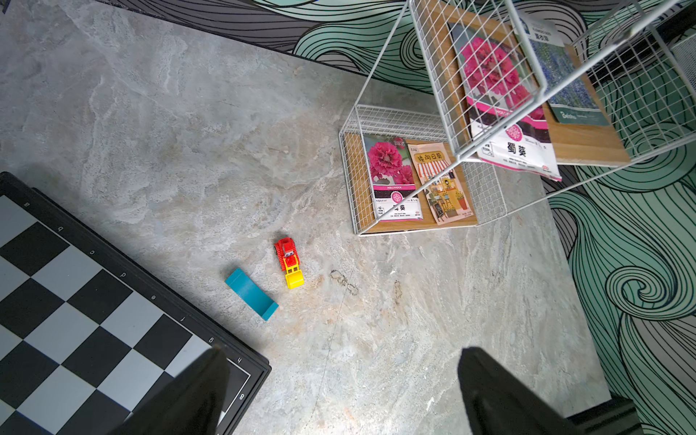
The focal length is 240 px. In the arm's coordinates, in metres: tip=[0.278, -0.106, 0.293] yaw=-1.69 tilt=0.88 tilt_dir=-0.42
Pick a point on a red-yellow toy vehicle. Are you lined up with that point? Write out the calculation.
Red-yellow toy vehicle: pixel (286, 251)
Spot straight below the gripper: (273, 330)
Gap right in the image: about 0.006 m
Gap up in the image: about 0.102 m
Image right, in the arm's axes = (cos(yaw), sin(yaw)) = (cos(-1.69), sin(-1.69)) = (-0.119, -0.993)
Image up, in the arm's axes = (-sin(yaw), cos(yaw)) = (0.993, -0.119)
Move = gap right * image right + gap up * image up = 0.006 * (-0.119, -0.993) + 0.102 * (0.993, -0.119) = (0.101, -0.018) m
Target = tip + move = (0.278, -0.106) + (0.101, -0.018) = (0.379, -0.124) m
Length of the move = sqrt(0.101^2 + (-0.018)^2) = 0.103 m
Lined up (within 0.02 m)? 0.103 >= 0.02, so no
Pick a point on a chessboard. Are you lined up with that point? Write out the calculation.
Chessboard: pixel (102, 334)
Spot straight below the gripper: (273, 330)
Gap right in the image: about -0.179 m
Gap up in the image: about 0.001 m
Image right, in the arm's axes = (cos(yaw), sin(yaw)) = (cos(-1.69), sin(-1.69)) = (-0.119, -0.993)
Image up, in the arm's axes = (-sin(yaw), cos(yaw)) = (0.993, -0.119)
Move = gap right * image right + gap up * image up = -0.179 * (-0.119, -0.993) + 0.001 * (0.993, -0.119) = (0.022, 0.178) m
Target = tip + move = (0.278, -0.106) + (0.022, 0.178) = (0.300, 0.072) m
Length of the move = sqrt(0.022^2 + 0.178^2) = 0.179 m
Lined up (within 0.02 m)? 0.179 >= 0.02, so no
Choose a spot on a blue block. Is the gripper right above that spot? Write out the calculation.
Blue block: pixel (252, 295)
Spot straight below the gripper: (273, 330)
Gap right in the image: about -0.035 m
Gap up in the image: about 0.044 m
Image right, in the arm's axes = (cos(yaw), sin(yaw)) = (cos(-1.69), sin(-1.69)) = (-0.119, -0.993)
Image up, in the arm's axes = (-sin(yaw), cos(yaw)) = (0.993, -0.119)
Move = gap right * image right + gap up * image up = -0.035 * (-0.119, -0.993) + 0.044 * (0.993, -0.119) = (0.048, 0.030) m
Target = tip + move = (0.278, -0.106) + (0.048, 0.030) = (0.326, -0.076) m
Length of the move = sqrt(0.048^2 + 0.030^2) = 0.057 m
Lined up (within 0.02 m)? 0.057 >= 0.02, so no
